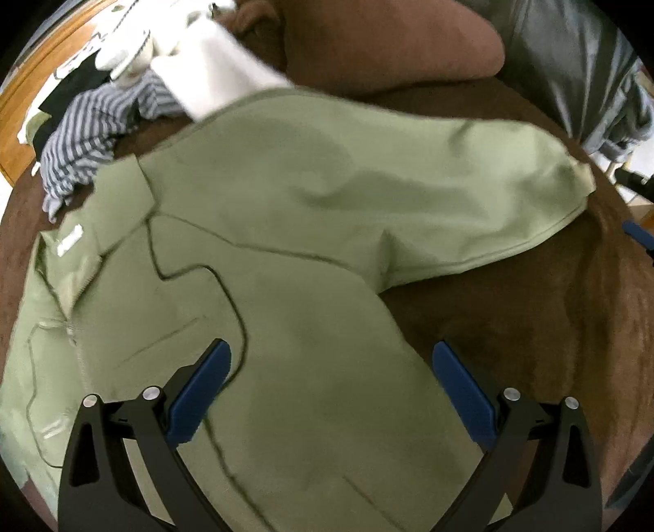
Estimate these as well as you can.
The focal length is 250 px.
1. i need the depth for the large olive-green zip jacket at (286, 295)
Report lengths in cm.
It's 16 cm away.
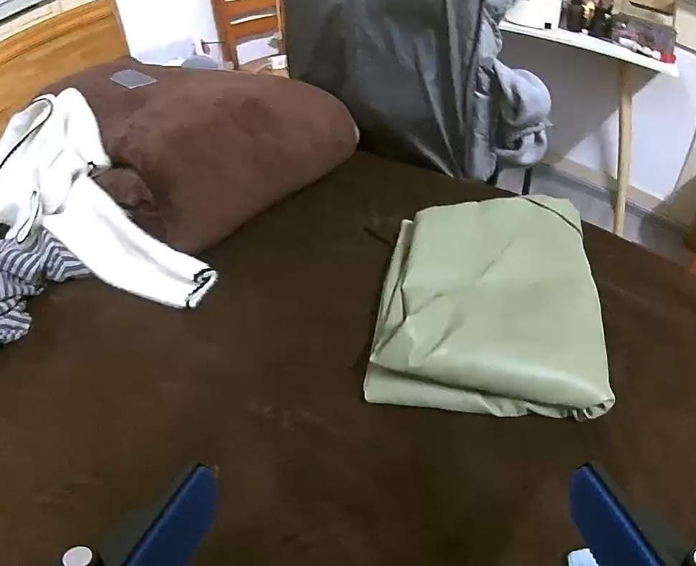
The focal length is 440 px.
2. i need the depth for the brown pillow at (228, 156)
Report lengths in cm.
It's 65 cm away.
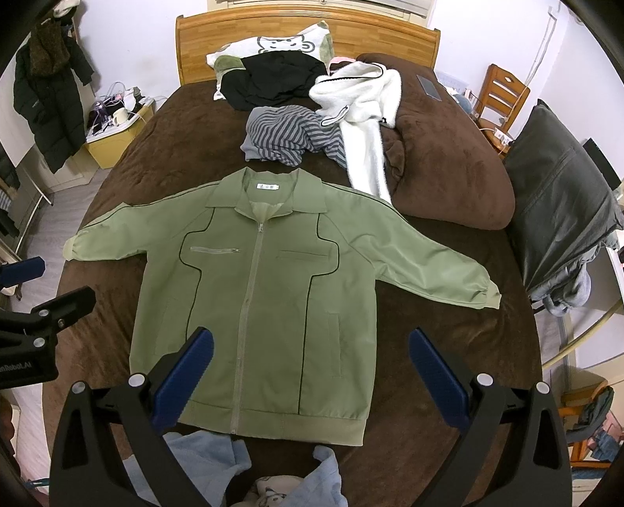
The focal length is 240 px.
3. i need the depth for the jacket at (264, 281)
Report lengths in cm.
It's 51 cm away.
